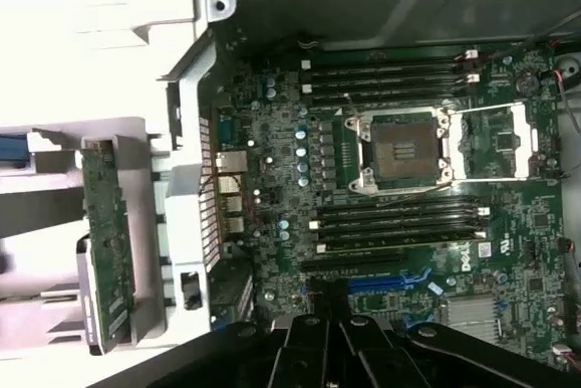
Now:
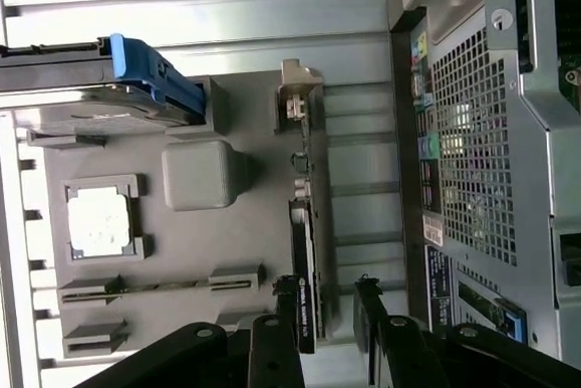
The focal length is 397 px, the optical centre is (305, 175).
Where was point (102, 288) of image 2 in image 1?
out of view
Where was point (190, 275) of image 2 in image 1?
[34, 290]
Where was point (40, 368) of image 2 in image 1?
out of view
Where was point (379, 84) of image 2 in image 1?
hidden
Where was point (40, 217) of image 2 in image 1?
out of view
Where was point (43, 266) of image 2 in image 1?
out of view
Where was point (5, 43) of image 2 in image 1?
out of view
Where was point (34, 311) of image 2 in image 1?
out of view
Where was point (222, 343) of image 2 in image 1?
on the gripper
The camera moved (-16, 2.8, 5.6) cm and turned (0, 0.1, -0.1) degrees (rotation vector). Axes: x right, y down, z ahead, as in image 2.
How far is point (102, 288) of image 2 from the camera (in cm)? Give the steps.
Match in image 1: out of view, so can't triangulate
Depth ≈ 27.9 cm
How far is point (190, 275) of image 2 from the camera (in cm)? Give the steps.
Match in image 1: (34, 290)
Lens distortion: small
Without the rotation = (34, 290) rotated by (0, -0.1, 0.1) degrees = (33, 290)
Parallax in x = 33 - 190 = -157 px
Pixels from centre = 33 - 305 = -272 px
Depth = (focal length * move right - pixels from centre * move ahead) / parallax = (397 * (-16) - (-272) * 5.6) / (-157) = (-6352 - (-1523.2)) / (-157) = -4828.8 / (-157) = 30.8 cm
